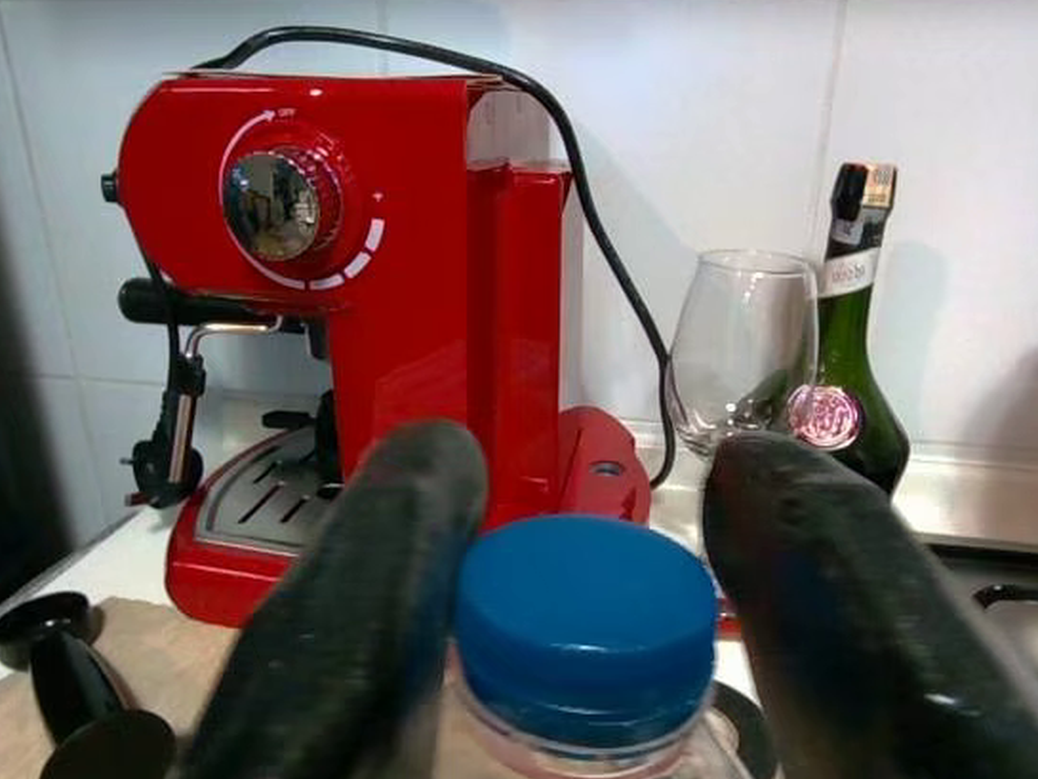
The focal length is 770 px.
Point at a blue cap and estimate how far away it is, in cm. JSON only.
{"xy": [585, 614], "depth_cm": 7.9}
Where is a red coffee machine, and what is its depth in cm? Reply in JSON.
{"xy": [395, 219], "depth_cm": 32.3}
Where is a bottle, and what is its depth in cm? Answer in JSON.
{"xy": [579, 751], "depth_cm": 7.8}
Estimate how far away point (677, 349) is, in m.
0.420
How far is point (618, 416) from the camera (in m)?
0.558
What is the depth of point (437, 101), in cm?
30.7
